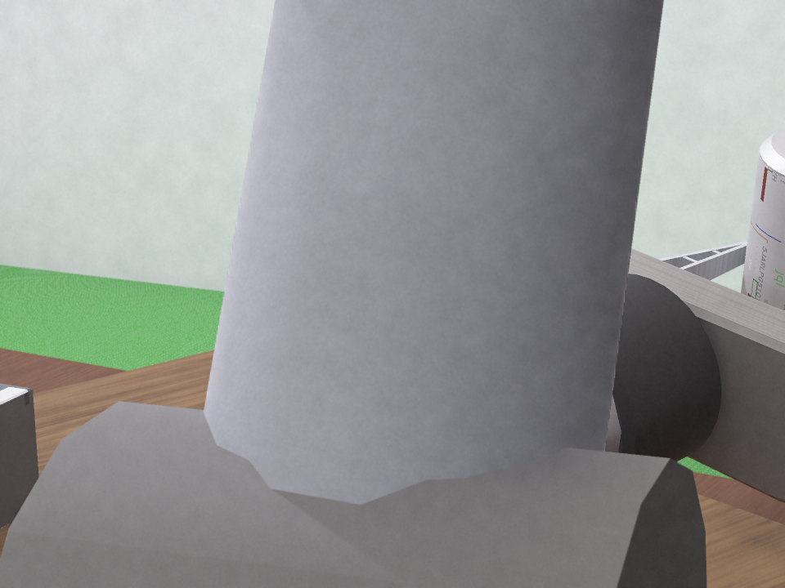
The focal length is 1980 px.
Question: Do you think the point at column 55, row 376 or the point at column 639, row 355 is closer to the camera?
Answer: the point at column 639, row 355

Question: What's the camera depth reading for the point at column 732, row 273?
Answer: ~367.1cm

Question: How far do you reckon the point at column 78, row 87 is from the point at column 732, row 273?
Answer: ~147.8cm

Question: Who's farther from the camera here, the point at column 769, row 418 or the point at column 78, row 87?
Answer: the point at column 78, row 87

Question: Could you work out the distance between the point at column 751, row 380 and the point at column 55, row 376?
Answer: ~49.9cm

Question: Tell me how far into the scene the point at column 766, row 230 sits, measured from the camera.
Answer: ~77.8cm

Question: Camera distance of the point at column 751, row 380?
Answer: ~68.9cm

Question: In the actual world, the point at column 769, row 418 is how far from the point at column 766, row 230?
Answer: ~11.4cm

